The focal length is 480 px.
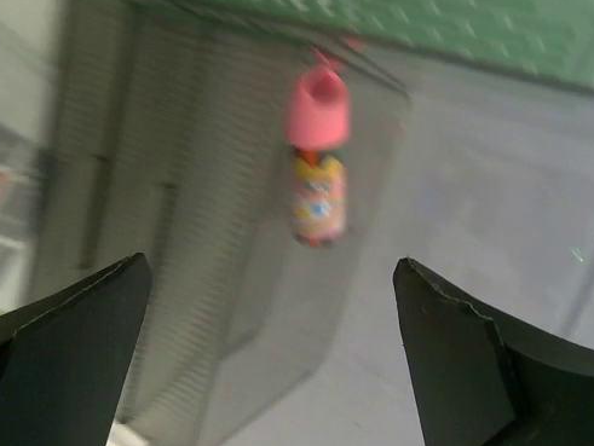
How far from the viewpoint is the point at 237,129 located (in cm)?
23.5

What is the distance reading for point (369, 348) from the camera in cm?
49.1

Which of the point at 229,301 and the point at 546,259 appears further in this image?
the point at 546,259

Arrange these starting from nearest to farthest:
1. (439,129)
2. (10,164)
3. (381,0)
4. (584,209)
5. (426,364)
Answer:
(426,364) → (381,0) → (10,164) → (584,209) → (439,129)

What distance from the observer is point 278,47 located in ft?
0.721

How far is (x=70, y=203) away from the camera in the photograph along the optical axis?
30.2cm

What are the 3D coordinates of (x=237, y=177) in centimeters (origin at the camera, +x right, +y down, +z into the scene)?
(-3.0, -2.3, 23.6)

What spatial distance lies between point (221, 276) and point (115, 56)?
14.4 centimetres

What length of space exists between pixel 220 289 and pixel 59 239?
13.9 cm

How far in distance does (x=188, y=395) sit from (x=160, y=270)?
72mm

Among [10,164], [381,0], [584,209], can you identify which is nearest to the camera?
[381,0]

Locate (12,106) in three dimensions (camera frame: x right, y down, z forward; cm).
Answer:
(-15.6, -6.4, 25.4)

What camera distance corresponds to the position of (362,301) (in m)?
0.499

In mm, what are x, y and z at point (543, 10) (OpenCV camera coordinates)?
(101, -87, 192)

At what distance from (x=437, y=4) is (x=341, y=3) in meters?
0.053

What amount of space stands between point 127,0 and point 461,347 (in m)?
0.259

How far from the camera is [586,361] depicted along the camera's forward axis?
7.0 centimetres

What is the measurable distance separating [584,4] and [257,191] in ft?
0.515

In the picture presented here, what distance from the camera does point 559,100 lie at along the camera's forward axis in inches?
18.29

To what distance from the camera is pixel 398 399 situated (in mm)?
474

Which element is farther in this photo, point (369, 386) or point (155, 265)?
point (369, 386)

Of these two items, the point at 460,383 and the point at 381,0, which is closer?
the point at 460,383

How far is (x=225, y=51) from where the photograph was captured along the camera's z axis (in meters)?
0.233
